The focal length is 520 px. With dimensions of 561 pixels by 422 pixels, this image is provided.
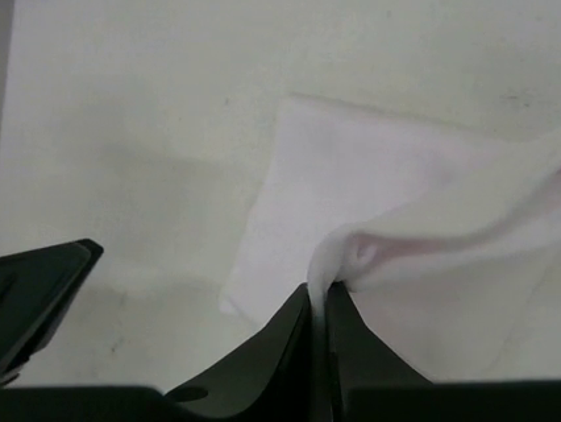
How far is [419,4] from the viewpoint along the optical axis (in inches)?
12.40

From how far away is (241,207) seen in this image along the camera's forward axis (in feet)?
1.31

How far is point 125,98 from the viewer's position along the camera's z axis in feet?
1.67

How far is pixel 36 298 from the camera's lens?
11.28 inches

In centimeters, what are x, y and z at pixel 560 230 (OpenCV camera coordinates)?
(11.1, 0.7, 19.4)

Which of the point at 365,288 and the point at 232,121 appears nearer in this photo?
the point at 365,288

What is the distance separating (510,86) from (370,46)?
3.87 inches

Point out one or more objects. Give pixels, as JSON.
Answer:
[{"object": "white fabric", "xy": [441, 235]}]

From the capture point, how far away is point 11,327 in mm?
283

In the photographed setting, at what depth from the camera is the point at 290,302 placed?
0.420ft

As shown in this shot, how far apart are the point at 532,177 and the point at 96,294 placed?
16.98 inches

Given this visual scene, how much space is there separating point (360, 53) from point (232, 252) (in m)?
0.17

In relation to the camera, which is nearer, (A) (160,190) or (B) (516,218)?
(B) (516,218)

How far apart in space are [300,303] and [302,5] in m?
0.30

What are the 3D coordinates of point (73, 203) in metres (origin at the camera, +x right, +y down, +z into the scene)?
(-0.210, -0.007, 0.554)

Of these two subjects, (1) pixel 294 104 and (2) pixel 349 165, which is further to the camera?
(1) pixel 294 104

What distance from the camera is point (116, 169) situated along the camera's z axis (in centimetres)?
50.9

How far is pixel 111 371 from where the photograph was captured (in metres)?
0.49
